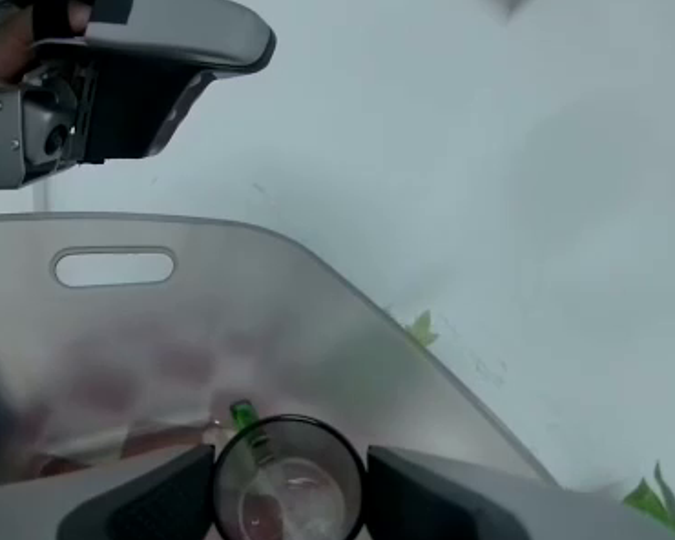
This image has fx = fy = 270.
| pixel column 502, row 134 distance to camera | 0.47 meters |
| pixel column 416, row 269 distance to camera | 0.55 meters |
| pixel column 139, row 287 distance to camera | 0.17 meters |
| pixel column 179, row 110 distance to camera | 0.12 meters |
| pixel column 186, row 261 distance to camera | 0.18 meters |
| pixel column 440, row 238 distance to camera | 0.54 meters |
